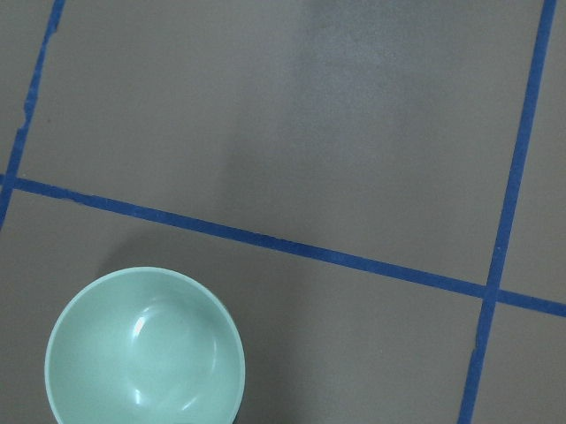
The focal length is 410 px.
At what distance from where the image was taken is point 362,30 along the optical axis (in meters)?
0.332

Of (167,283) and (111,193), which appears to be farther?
(111,193)

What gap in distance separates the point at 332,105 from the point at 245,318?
7.21 inches

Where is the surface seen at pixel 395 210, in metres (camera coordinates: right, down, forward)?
(0.088, 0.000, 0.321)

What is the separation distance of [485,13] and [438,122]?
0.320ft

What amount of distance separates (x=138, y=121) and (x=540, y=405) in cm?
38.4

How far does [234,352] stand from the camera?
277 mm

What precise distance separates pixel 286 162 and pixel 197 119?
0.263 ft

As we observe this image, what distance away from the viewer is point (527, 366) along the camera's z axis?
309 mm

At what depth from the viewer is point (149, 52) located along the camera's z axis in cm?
33.8

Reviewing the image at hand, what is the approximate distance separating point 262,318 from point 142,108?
196mm

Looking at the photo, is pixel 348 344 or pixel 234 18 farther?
pixel 234 18

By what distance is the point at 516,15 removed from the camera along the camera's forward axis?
327 millimetres

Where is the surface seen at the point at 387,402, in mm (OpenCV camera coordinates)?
(79, 146, 312)

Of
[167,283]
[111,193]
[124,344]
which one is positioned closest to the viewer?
[167,283]

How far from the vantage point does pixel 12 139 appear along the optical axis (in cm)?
33.8

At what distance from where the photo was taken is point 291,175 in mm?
326

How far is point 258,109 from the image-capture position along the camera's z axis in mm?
331

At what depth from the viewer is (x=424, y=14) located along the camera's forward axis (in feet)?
1.083

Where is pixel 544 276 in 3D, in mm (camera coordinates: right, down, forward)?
(200, 51, 313)

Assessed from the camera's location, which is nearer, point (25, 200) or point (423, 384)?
point (423, 384)

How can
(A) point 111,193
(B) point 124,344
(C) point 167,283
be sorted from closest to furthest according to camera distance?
(C) point 167,283 < (B) point 124,344 < (A) point 111,193

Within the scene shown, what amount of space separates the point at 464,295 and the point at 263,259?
15.8 centimetres
